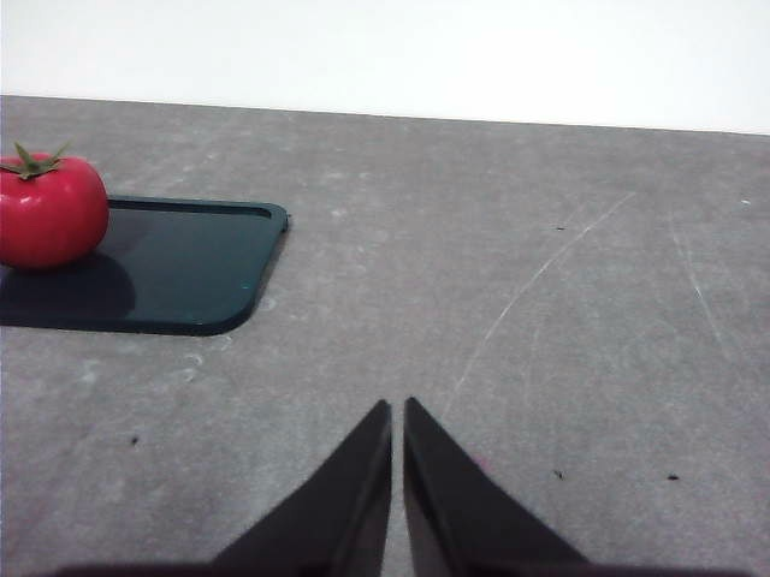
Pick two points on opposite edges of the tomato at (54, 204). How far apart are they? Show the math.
Real size: about 7.1 cm
Edges: (54, 155), (54, 266)
Size in the image = 266 - 155 = 111 px
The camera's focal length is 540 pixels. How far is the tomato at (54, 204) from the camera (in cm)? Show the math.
Depth = focal length * real size / size in the image = 540 * 7.1 / 111 = 34.5 cm
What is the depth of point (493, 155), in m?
0.586
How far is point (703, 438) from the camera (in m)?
0.270
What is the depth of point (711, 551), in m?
0.220
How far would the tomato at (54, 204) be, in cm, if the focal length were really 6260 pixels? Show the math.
Depth = focal length * real size / size in the image = 6260 * 7.1 / 111 = 400.4 cm
